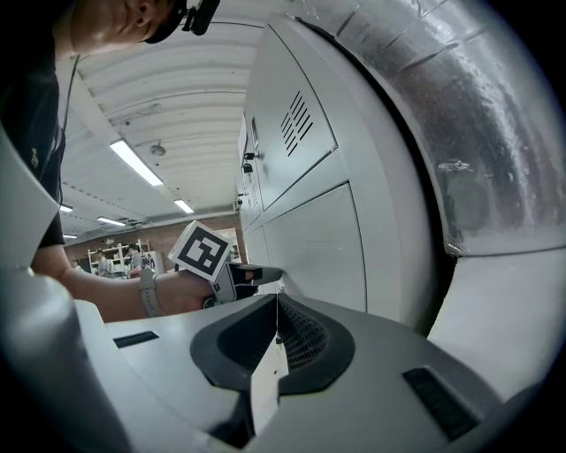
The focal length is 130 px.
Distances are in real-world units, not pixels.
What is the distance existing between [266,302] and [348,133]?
14.1 cm

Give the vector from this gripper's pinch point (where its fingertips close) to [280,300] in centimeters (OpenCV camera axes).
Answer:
(0.7, 0.3, -1.1)

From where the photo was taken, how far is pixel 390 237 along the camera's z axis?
0.071 m

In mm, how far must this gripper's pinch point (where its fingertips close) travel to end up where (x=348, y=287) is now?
68

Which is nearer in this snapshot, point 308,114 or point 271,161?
point 308,114

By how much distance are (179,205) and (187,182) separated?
0.811 m

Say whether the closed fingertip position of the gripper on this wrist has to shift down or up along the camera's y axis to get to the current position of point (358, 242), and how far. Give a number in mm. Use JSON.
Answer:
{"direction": "up", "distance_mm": 41}

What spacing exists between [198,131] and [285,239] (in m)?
2.056

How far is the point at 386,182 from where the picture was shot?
6.8cm

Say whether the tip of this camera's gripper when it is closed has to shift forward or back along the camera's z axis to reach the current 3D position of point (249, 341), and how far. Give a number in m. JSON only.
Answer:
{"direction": "back", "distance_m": 0.037}

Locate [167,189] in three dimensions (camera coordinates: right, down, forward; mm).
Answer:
(-2540, -840, 2401)

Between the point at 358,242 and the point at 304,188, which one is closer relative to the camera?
the point at 358,242

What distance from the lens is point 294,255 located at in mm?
204

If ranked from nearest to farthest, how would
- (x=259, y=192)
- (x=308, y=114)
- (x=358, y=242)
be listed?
(x=358, y=242)
(x=308, y=114)
(x=259, y=192)

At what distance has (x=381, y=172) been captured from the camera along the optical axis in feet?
0.226

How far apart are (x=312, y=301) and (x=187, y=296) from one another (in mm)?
174

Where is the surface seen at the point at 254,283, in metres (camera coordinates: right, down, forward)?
(-0.046, 0.095, 0.214)

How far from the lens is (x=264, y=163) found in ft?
0.892

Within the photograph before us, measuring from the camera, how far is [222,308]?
0.078 m

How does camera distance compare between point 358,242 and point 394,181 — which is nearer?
point 394,181

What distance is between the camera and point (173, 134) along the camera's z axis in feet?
4.115

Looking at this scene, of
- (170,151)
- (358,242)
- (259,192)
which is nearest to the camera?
(358,242)

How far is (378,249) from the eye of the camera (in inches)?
3.13

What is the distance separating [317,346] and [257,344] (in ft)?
0.140

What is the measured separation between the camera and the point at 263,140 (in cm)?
25.7

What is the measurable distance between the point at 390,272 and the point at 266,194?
0.266m

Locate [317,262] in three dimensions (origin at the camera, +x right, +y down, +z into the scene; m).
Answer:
(0.042, 0.041, 0.152)
